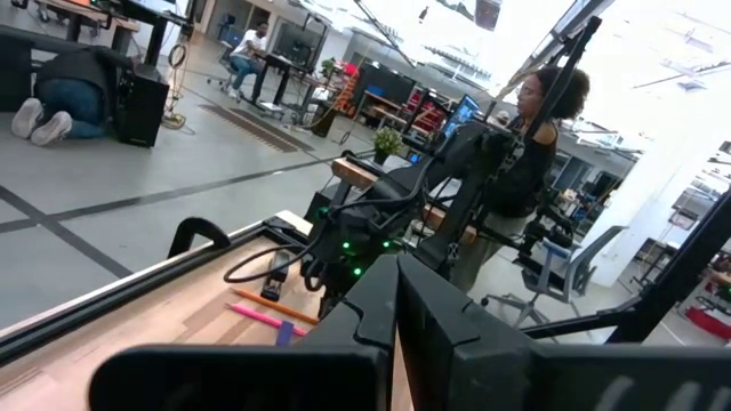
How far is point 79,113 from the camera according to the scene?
2773 mm

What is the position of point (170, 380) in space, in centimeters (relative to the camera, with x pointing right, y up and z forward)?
(-1.9, -1.6, 3.5)

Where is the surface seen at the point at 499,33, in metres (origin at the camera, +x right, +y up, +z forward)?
(1.680, 2.228, 4.681)

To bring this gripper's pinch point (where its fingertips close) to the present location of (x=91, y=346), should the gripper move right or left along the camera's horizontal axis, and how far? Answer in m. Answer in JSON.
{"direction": "left", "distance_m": 0.328}

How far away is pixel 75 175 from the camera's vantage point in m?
2.35

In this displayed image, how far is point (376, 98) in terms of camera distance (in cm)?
534.8

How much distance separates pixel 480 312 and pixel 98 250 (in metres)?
2.25

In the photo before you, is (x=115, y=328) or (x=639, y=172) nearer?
(x=115, y=328)

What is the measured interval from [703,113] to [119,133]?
5.60 metres

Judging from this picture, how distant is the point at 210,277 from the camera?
62.1 centimetres

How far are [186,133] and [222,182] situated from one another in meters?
1.12

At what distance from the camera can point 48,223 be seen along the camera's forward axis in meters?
1.86

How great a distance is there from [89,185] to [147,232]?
1.898 ft

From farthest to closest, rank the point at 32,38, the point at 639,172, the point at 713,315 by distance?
the point at 713,315
the point at 639,172
the point at 32,38

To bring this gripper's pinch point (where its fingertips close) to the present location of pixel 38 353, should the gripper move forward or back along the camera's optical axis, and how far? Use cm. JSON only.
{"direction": "forward", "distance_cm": 27.8}

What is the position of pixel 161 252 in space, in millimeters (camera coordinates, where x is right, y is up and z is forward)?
(-1142, -246, 2036)

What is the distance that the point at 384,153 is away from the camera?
2.28 metres

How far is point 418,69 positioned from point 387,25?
0.72 m

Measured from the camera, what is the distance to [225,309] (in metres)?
0.57

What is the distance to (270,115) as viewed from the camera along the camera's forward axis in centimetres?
589.7

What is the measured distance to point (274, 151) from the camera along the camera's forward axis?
182.86 inches

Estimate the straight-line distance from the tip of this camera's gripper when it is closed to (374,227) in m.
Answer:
0.41

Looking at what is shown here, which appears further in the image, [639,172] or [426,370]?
[639,172]

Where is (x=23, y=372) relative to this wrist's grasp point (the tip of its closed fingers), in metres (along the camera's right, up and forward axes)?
(-0.353, -0.145, 0.256)

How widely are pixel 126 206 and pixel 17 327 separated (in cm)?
220.1

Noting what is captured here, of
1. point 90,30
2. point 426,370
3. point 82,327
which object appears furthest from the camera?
point 90,30

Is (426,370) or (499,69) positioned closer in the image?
(426,370)
